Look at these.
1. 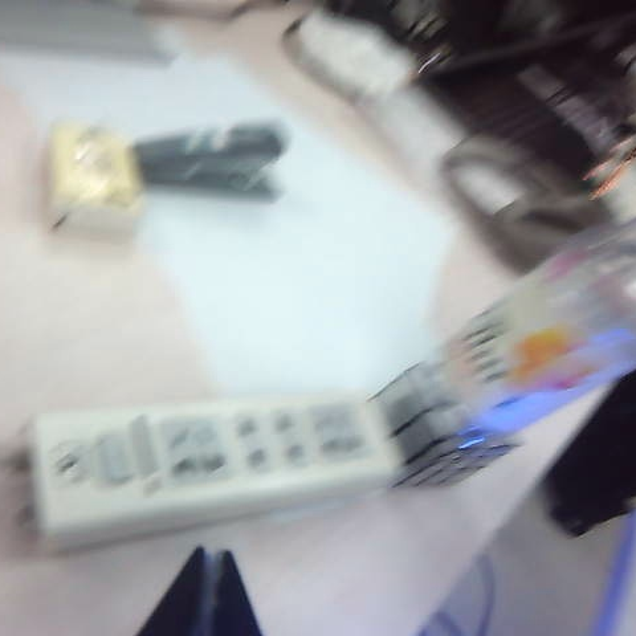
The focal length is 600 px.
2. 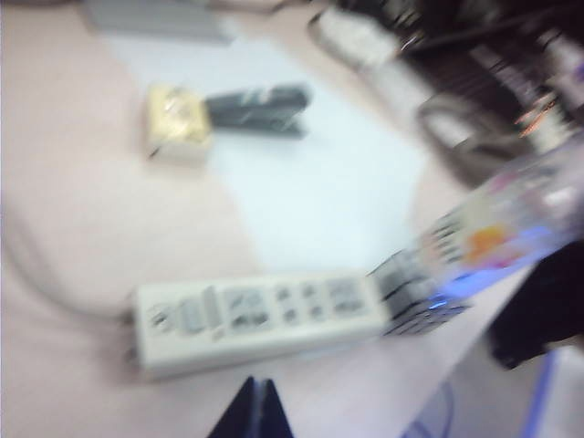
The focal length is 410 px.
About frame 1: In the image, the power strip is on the left.
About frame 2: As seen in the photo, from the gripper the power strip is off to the left.
